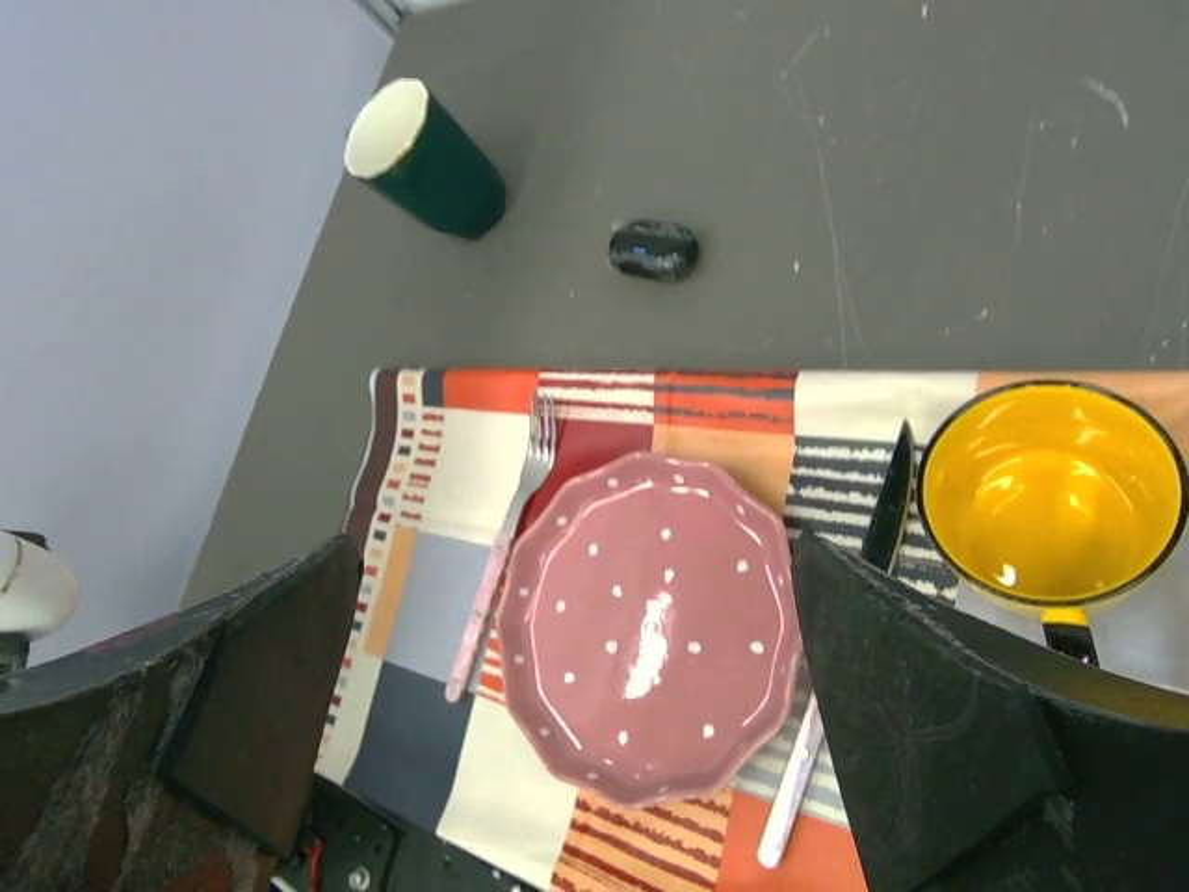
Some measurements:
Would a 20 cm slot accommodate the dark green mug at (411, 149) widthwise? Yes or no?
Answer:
Yes
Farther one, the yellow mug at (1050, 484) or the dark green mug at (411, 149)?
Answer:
The dark green mug
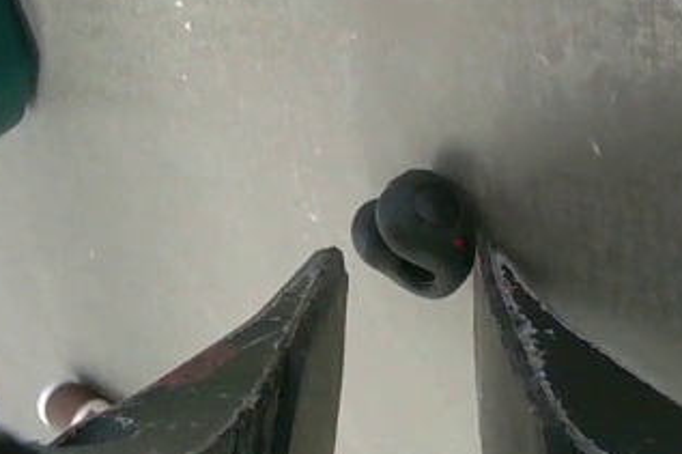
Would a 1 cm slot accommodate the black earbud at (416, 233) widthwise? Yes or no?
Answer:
No
